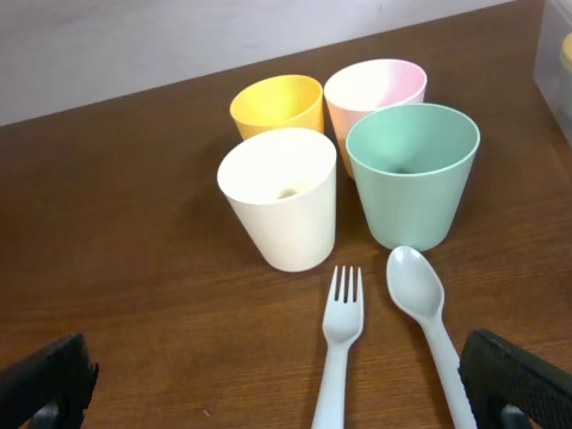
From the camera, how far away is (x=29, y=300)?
32.9cm

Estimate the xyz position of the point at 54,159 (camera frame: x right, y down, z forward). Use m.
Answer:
(-0.308, -0.074, 0.508)

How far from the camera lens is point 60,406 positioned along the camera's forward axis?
82mm

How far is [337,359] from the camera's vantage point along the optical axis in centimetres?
22.5

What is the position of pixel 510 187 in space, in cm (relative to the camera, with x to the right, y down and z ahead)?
(17.5, -2.1, 30.2)

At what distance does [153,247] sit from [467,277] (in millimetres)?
255

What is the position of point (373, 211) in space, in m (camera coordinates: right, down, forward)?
(0.057, -0.002, 0.254)

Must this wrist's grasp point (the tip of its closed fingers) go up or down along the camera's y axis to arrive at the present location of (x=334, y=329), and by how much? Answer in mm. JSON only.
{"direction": "down", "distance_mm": 38}

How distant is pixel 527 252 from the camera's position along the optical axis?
25.9cm

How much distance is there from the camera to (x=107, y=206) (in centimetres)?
40.3

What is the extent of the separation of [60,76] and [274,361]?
57.1 cm

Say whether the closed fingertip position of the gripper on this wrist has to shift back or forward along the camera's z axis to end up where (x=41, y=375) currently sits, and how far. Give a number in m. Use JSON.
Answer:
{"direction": "back", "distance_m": 0.020}

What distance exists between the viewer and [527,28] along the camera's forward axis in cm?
47.6

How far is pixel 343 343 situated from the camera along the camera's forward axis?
0.765ft

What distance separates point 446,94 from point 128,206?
1.161 feet

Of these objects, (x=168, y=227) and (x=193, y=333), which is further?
(x=168, y=227)

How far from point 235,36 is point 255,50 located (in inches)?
1.39

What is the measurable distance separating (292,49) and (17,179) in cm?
41.8

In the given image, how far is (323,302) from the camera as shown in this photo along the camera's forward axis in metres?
0.266

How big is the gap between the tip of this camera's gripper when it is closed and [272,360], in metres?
0.161

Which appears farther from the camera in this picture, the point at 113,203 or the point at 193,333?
the point at 113,203

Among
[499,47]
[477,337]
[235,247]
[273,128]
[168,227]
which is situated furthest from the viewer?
[499,47]

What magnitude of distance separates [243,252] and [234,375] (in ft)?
0.334

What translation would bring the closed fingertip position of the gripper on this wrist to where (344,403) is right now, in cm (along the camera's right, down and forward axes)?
(3.5, 7.2, 12.1)

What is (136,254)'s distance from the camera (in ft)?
1.122

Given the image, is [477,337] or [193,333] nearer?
[477,337]

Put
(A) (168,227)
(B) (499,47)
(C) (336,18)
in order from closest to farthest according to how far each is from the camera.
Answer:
(A) (168,227), (B) (499,47), (C) (336,18)
